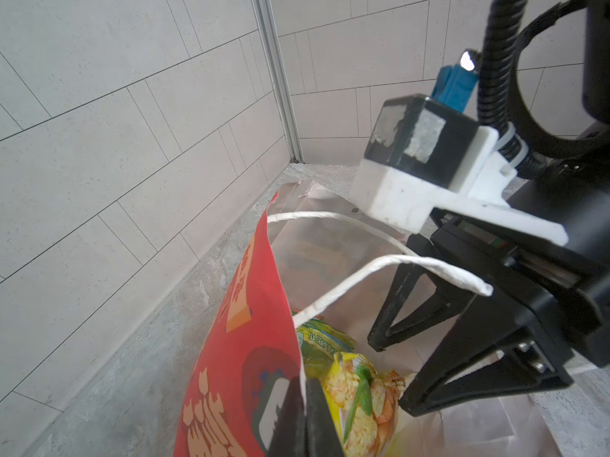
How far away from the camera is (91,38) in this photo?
394 mm

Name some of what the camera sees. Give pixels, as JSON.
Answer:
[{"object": "yellow packet", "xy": [363, 391]}, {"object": "white cord handle", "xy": [383, 263]}]

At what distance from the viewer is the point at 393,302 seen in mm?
178

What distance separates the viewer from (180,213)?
55.7 cm

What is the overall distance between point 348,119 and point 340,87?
0.083m

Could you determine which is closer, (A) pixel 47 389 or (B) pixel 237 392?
(B) pixel 237 392

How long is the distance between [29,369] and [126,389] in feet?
0.459

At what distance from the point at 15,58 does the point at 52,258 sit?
251mm

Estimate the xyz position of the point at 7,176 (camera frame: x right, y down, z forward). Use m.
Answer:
(-0.394, -0.065, 0.334)

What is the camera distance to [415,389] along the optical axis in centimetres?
13.4

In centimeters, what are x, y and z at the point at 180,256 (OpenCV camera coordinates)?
(-28.2, 5.9, 56.8)

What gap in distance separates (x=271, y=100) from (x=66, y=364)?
2.382 feet

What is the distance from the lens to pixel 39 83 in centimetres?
35.2

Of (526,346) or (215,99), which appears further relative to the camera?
(215,99)

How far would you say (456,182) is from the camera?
0.104m

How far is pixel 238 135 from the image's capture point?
670 millimetres

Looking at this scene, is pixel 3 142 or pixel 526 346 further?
pixel 3 142

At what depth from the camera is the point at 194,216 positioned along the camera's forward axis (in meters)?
0.588
